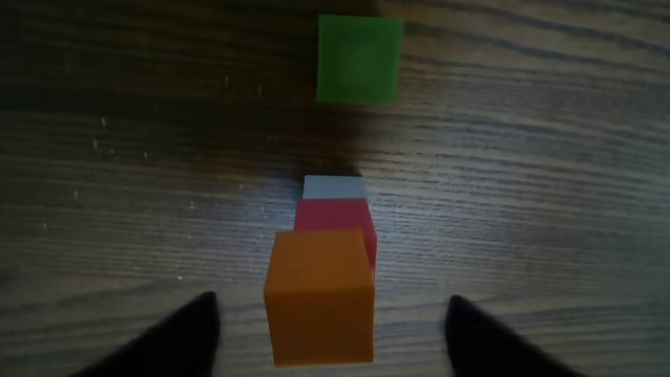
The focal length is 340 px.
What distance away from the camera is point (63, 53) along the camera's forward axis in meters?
0.126

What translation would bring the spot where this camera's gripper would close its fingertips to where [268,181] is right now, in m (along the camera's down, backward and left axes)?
(-0.039, -0.053, 0.026)

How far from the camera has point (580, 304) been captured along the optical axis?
184 millimetres

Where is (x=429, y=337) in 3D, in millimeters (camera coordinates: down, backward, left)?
(33, -74, -22)

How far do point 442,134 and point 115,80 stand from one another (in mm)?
133

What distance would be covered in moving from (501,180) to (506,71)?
0.047 m

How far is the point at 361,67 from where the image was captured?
0.355 feet

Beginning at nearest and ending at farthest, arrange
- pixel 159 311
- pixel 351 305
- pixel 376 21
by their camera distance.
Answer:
pixel 351 305 < pixel 376 21 < pixel 159 311

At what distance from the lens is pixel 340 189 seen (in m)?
0.141

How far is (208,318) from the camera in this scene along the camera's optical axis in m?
0.079

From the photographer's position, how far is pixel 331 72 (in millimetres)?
109

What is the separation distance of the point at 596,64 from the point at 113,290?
24.1 centimetres

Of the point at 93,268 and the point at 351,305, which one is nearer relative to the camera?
the point at 351,305

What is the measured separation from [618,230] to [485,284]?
69mm

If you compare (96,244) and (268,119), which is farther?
(96,244)

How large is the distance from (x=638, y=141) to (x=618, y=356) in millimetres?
137

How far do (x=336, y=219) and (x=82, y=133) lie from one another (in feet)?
0.368

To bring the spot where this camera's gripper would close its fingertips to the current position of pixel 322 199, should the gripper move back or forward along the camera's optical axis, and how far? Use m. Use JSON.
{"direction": "forward", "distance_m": 0.026}

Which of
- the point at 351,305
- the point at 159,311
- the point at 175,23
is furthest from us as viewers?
the point at 159,311

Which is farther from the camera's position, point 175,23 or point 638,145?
point 638,145

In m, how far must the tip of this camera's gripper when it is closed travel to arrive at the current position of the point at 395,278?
0.084

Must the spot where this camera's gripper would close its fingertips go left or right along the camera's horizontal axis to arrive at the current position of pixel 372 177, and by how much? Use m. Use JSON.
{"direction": "right", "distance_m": 0.019}

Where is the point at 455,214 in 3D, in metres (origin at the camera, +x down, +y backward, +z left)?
(0.012, -0.159, -0.060)

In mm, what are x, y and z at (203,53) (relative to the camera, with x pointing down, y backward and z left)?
(-51, -128, 47)

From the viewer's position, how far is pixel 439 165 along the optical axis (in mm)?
149

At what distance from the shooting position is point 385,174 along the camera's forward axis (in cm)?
15.0

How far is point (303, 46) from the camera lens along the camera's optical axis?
12.8 centimetres
